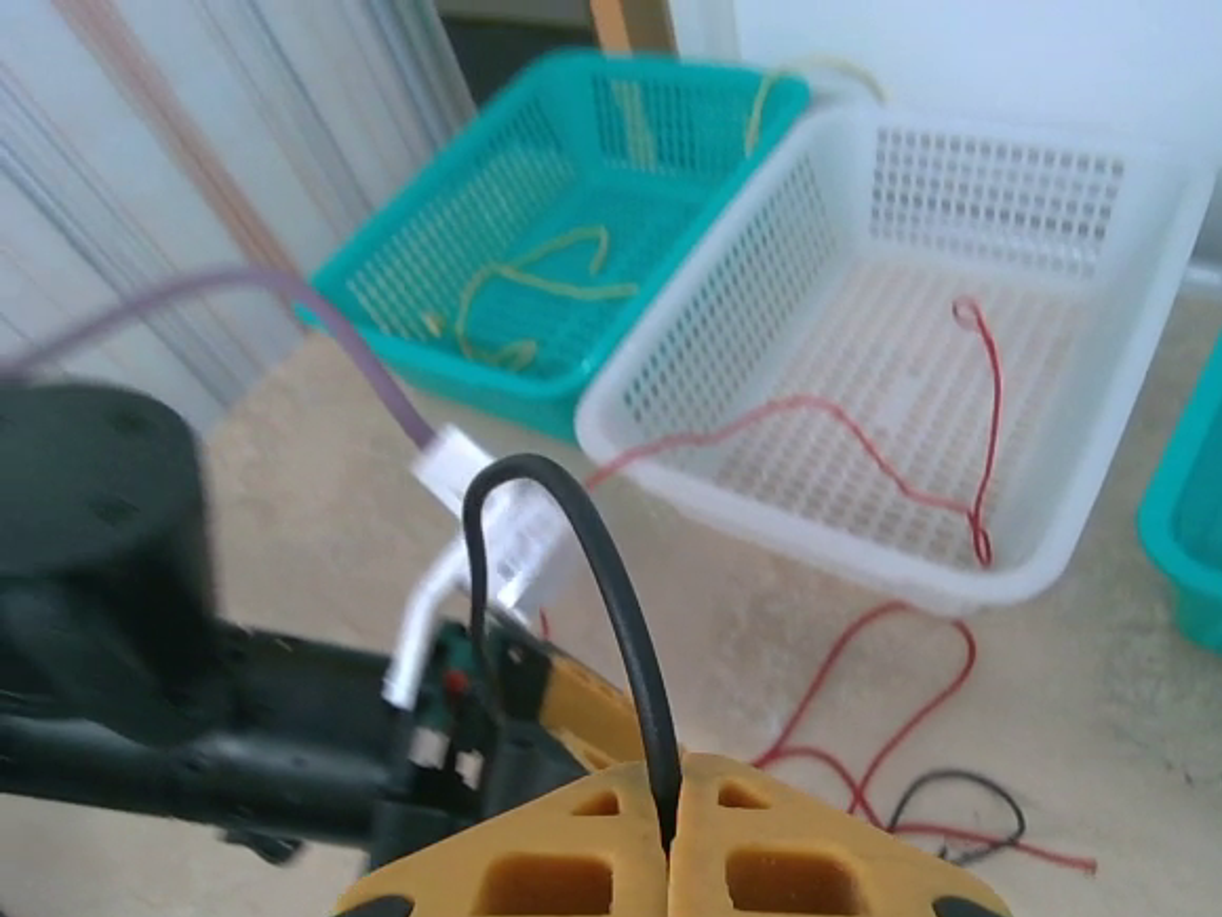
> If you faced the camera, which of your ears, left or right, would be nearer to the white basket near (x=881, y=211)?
left
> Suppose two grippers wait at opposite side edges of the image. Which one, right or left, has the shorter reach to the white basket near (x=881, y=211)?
right
